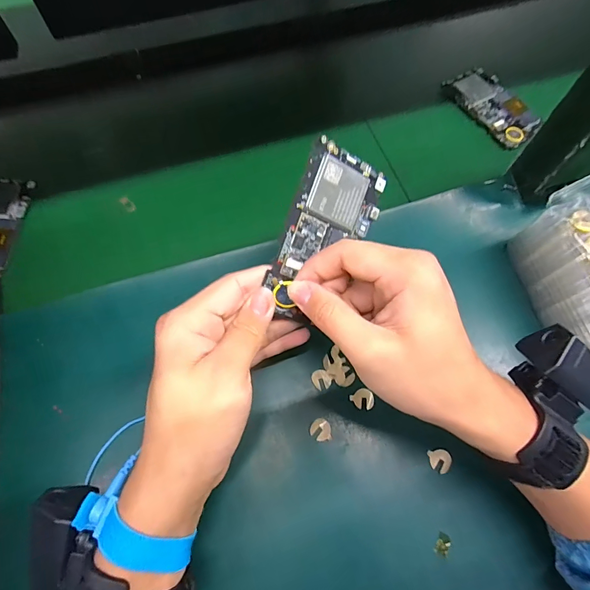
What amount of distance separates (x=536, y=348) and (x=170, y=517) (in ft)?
0.78

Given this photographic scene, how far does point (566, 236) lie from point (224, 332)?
0.28 metres

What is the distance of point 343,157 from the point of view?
10.39 inches

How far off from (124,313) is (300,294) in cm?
20.2

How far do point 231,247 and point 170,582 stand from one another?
31.0 centimetres

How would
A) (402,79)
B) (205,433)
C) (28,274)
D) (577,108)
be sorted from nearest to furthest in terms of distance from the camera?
(205,433)
(577,108)
(28,274)
(402,79)

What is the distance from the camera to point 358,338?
0.691 feet

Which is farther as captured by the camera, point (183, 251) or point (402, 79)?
point (402, 79)

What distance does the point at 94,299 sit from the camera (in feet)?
1.16

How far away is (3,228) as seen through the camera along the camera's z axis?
0.39 metres

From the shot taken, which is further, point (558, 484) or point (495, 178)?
point (495, 178)

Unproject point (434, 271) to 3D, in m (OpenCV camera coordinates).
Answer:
(0.077, -0.013, 0.204)

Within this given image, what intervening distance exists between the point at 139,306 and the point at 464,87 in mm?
460

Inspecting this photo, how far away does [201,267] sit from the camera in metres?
0.37

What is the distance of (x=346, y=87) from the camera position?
0.77 metres

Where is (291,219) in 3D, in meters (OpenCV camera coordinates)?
(-0.002, -0.052, 0.254)

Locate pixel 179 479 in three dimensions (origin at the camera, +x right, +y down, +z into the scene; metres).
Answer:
(-0.061, 0.097, 0.197)

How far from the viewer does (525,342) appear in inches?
9.55

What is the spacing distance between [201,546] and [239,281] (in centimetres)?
20.3

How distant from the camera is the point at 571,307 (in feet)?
1.00

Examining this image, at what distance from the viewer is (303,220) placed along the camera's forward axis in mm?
257

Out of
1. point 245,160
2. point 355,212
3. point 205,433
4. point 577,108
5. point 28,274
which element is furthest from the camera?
point 245,160

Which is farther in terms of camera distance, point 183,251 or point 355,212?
point 183,251
